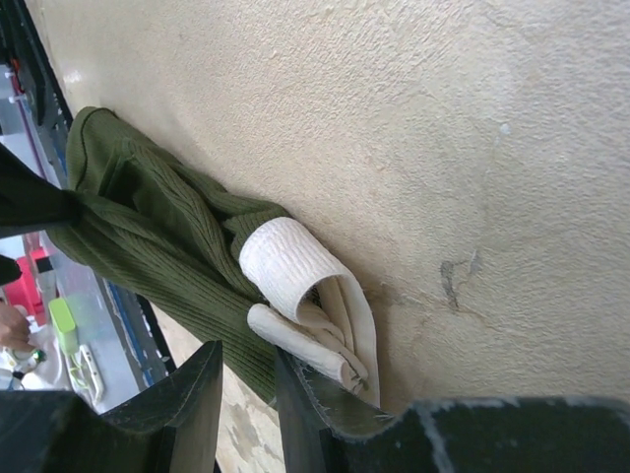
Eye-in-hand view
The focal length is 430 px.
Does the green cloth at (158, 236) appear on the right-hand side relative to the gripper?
Nope.

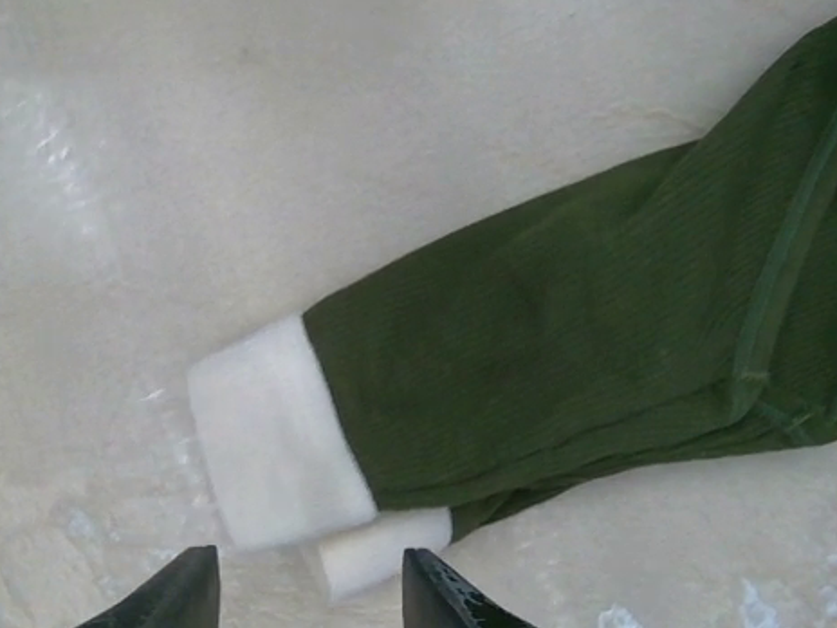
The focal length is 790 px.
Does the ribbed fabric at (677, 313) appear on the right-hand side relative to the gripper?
Yep.

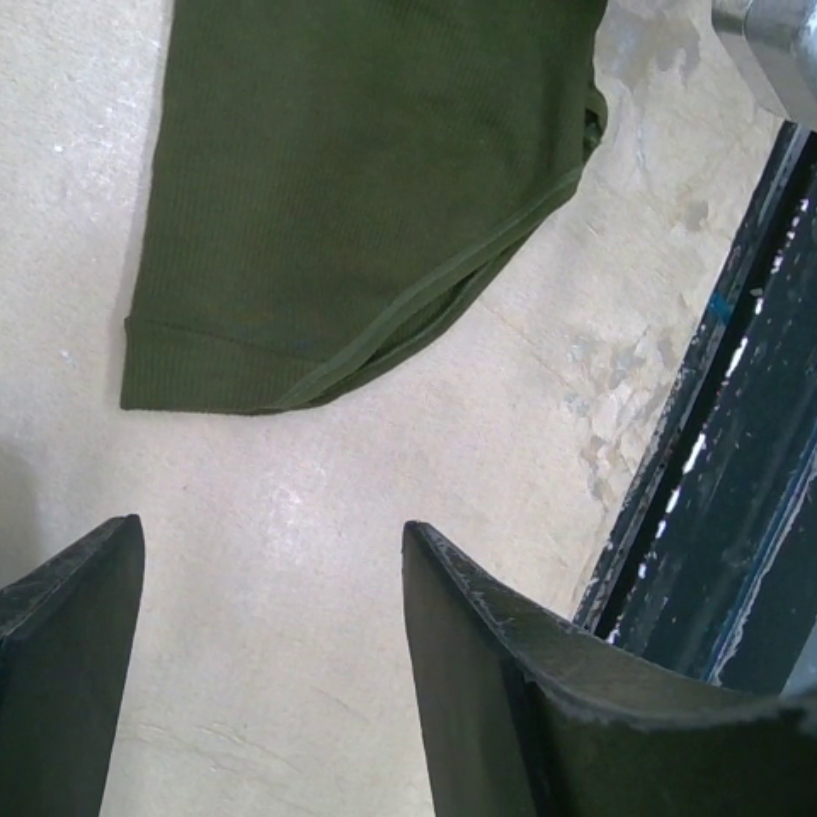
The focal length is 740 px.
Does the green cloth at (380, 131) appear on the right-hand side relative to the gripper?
Yep.

